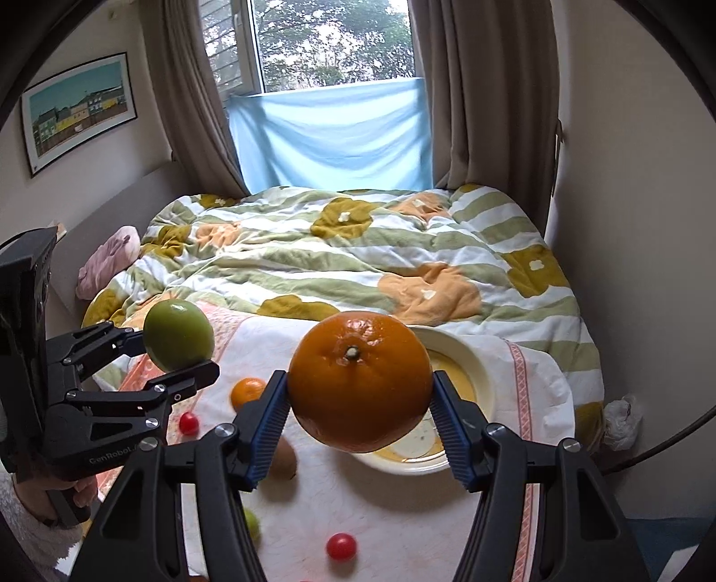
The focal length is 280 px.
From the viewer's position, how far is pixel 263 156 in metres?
1.40

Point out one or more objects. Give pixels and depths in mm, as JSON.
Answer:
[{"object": "flowered striped quilt", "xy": [358, 259], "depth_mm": 838}]

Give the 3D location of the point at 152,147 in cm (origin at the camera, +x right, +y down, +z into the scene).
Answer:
(-124.2, -95.9, 109.5)

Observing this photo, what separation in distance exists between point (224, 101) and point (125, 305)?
4.167 feet

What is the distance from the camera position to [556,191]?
0.94 m

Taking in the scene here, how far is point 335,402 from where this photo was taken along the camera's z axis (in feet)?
0.29

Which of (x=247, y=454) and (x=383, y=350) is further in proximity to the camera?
(x=383, y=350)

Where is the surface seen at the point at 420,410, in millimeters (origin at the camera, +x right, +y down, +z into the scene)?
(24, 40, 97)

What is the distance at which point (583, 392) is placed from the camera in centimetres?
41.2

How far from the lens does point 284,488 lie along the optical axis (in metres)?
0.25

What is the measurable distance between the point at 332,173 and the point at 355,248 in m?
0.79

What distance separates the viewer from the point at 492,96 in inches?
29.59

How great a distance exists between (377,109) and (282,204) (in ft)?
2.28

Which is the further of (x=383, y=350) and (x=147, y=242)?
(x=147, y=242)

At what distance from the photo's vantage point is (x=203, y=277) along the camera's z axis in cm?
91.5

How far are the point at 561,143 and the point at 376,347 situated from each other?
53.10 inches

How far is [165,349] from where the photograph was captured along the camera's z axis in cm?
13.9

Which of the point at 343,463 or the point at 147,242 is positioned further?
the point at 147,242
